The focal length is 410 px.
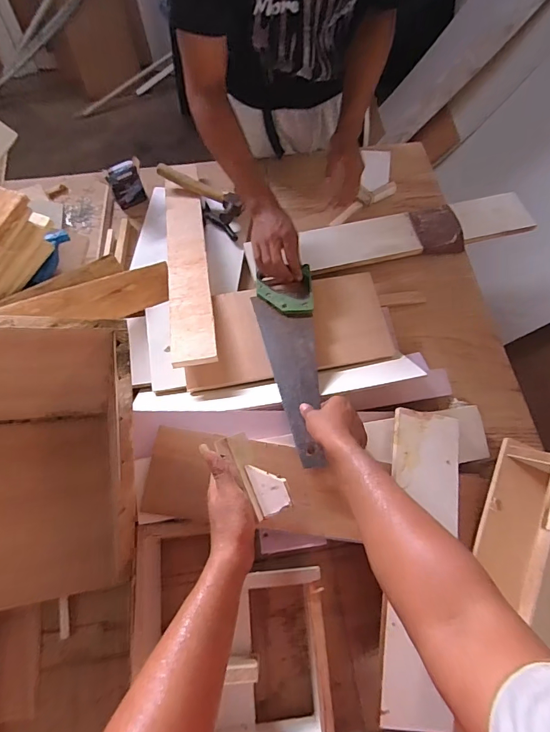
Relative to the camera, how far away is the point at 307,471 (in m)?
0.619

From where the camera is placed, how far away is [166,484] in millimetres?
605

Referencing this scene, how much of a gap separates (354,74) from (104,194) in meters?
0.646

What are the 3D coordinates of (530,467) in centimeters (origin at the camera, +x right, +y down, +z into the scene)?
(40.8, 16.2, 65.0)

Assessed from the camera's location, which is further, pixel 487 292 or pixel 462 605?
pixel 487 292

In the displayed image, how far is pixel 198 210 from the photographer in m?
0.953

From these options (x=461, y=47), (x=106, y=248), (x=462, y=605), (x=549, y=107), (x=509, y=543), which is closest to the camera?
(x=462, y=605)

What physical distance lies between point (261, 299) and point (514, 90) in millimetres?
1376

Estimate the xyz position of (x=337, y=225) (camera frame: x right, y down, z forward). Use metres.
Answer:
(0.149, -0.335, 0.983)

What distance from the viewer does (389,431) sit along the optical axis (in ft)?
2.276

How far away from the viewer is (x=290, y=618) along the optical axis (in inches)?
25.69

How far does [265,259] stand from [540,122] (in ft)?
4.130

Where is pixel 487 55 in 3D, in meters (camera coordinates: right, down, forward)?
(0.774, -1.129, 1.498)

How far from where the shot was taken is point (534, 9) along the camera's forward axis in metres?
1.345

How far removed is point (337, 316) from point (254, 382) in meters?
0.224

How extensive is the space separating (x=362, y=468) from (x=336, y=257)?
22.20 inches

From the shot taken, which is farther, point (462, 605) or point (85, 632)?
point (85, 632)

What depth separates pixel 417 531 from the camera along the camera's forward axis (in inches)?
16.75

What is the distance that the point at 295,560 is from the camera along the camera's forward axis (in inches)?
27.60

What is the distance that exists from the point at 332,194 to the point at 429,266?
26.1 cm

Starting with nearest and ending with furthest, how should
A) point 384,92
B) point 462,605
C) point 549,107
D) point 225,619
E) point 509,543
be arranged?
point 462,605
point 225,619
point 509,543
point 549,107
point 384,92

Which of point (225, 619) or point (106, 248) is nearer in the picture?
point (225, 619)

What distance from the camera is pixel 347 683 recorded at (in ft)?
1.999
